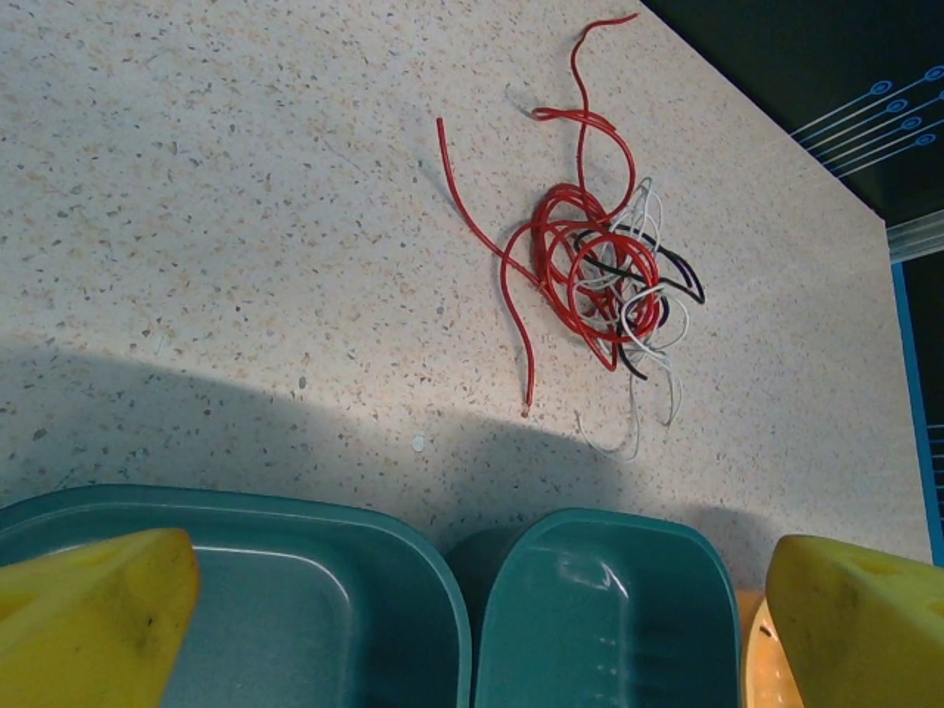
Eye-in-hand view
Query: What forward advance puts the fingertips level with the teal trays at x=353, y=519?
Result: 73 millimeters
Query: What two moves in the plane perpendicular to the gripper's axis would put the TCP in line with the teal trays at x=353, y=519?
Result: Left: 41 millimeters and down: 60 millimeters
